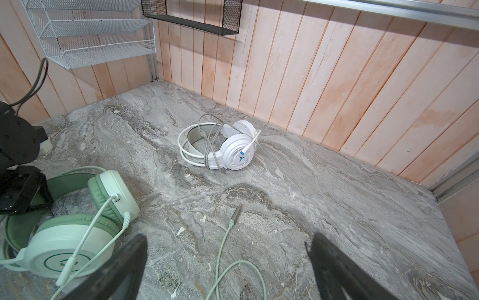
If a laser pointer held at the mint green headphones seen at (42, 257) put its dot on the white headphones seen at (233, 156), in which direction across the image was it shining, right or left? Right
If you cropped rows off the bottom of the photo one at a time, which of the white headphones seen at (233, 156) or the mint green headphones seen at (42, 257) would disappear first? The mint green headphones
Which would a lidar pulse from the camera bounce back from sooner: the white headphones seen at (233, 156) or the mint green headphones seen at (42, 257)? The mint green headphones
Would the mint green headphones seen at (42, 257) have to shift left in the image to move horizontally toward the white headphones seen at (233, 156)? No
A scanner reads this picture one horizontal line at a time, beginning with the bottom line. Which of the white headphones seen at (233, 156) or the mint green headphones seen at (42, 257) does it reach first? The mint green headphones
